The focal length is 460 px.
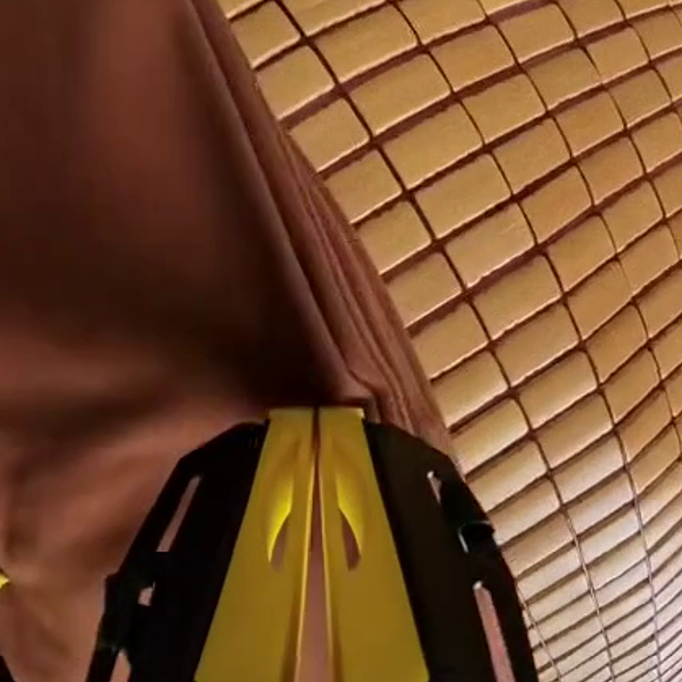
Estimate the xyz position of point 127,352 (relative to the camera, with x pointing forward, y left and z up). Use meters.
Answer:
(0.156, 0.078, -0.003)

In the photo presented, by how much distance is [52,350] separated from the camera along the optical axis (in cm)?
15.2

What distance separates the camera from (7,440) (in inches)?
6.16

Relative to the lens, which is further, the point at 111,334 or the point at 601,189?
the point at 601,189

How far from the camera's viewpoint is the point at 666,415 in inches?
9.44

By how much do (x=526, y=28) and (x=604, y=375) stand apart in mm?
185

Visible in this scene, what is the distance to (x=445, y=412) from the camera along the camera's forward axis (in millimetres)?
220

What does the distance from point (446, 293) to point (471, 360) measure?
0.034 meters

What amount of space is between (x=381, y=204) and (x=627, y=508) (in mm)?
232

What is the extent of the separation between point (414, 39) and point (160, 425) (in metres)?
0.200

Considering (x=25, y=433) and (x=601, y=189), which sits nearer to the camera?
(x=25, y=433)

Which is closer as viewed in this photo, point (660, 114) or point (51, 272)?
point (51, 272)

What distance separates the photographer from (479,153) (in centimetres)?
20.3

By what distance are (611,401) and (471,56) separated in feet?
0.628

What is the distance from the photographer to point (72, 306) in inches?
5.93

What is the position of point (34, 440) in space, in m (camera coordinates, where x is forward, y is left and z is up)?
(0.158, 0.126, -0.037)

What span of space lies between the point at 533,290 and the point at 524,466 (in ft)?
0.304

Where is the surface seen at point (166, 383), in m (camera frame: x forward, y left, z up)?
(0.159, 0.064, -0.014)

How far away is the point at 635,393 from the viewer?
234mm

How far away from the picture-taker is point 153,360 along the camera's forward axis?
0.516 feet

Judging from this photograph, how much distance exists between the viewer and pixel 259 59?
0.177 m
